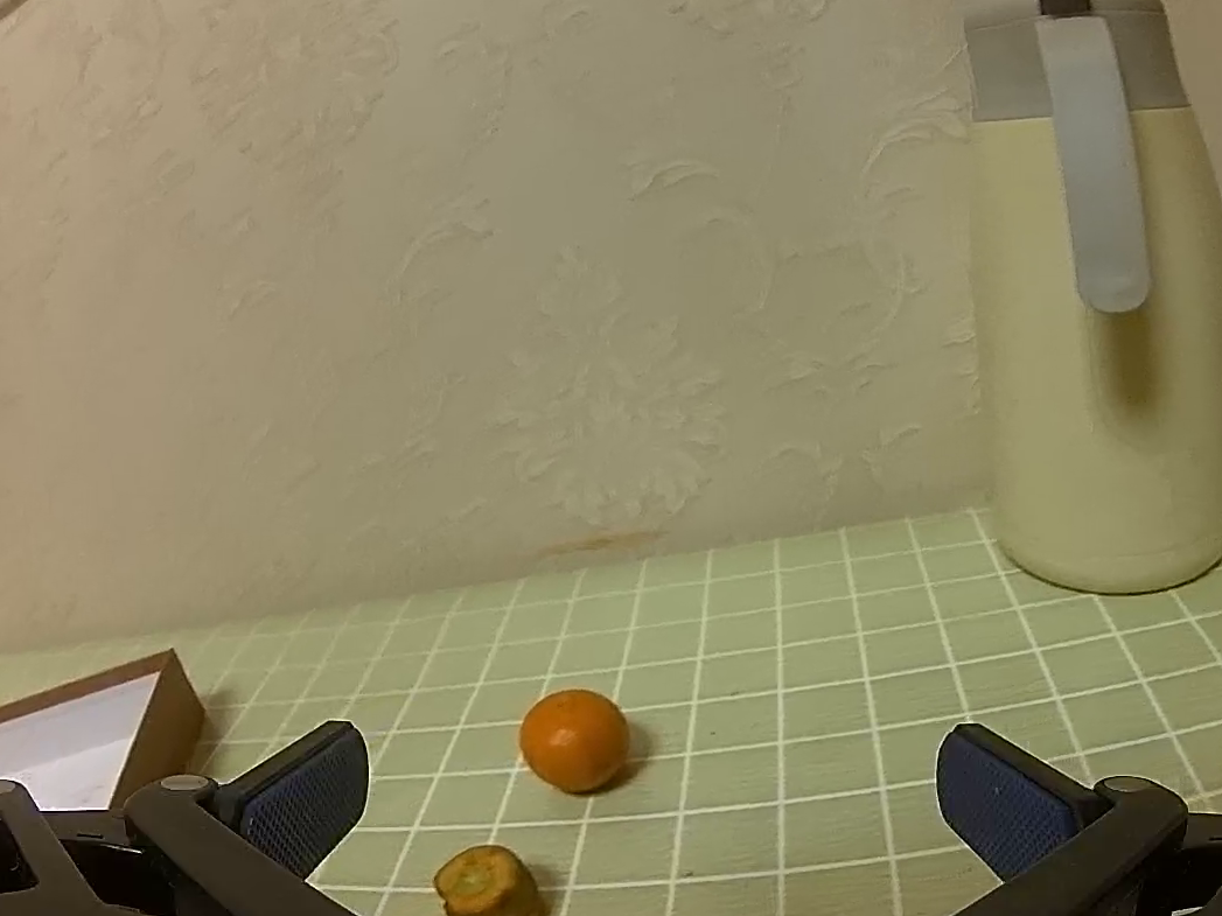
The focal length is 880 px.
Say someone nudges the box at (x=88, y=743) straight toward the middle of the picture. Would it slide right or left?
A. left B. right
=> B. right
To set a cup down right next to the box at (x=88, y=743), which side of the image should it go on, right or left?
A. right B. left
=> B. left
